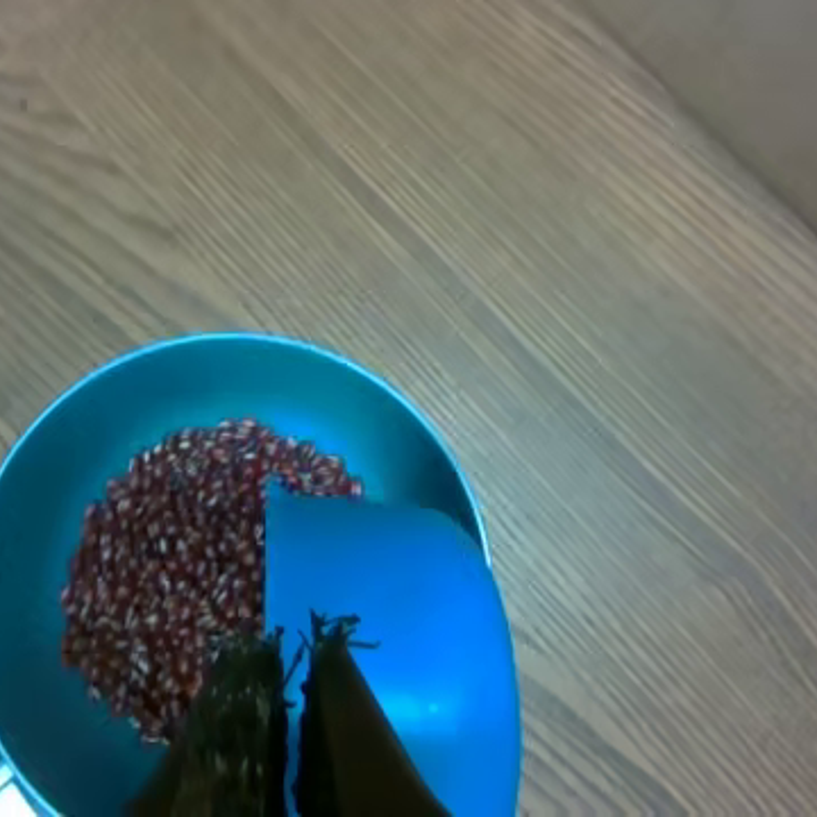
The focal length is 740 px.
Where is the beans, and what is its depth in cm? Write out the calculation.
Position in the image: (162, 566)
Opposite edges: (85, 679), (279, 435)
Span in the image = sqrt((279 - 85)**2 + (679 - 435)**2) = 312 px
Actual span ~ 11.7 cm
Distance from the camera = focal length * actual span / span in the image = 740 * 11.7 / 312 = 27.8 cm
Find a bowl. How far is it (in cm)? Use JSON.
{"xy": [28, 566], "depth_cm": 26.1}
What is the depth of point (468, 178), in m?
0.378
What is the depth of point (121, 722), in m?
0.270
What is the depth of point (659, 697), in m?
0.329
